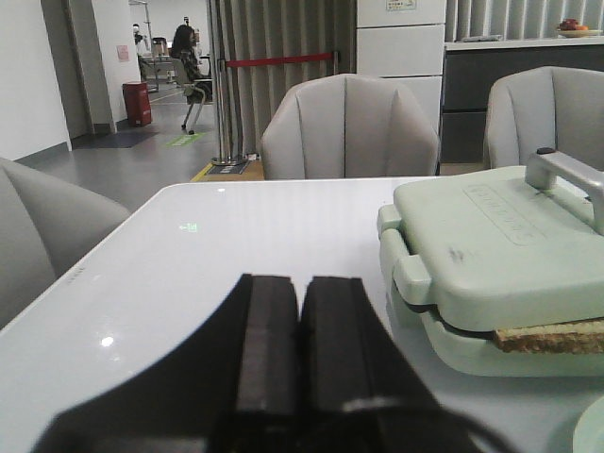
| estimated depth of the point at [327, 154] | 1.39 metres |
| the point at [320, 298] camera distance | 0.10 metres |
| estimated 3D distance, the point at [562, 125] to the point at [327, 154] | 0.68 metres |
| closer to camera (the point at [562, 125] vs the point at [139, 400]) | The point at [139, 400] |
| range to the point at [309, 172] | 1.38 metres |
| the point at [296, 129] distance from lens | 1.34 metres |
